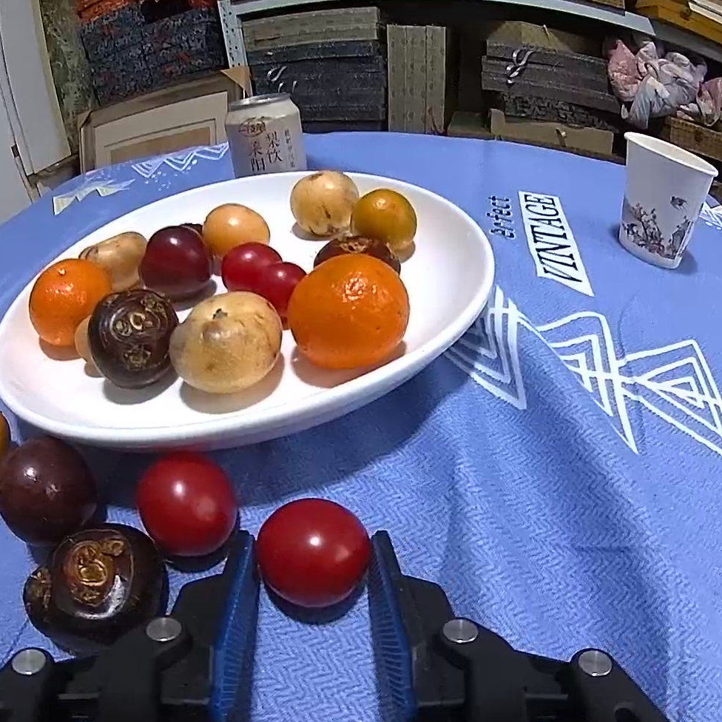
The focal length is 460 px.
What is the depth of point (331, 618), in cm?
12.4
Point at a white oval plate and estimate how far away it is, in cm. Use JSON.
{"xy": [385, 369], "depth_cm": 13.5}
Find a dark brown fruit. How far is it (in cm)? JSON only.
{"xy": [97, 580], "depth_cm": 11.8}
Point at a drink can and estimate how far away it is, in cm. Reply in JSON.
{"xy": [265, 136], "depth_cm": 31.4}
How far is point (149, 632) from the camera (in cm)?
7.5
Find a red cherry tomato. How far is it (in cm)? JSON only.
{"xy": [313, 554], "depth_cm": 11.3}
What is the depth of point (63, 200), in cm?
48.4
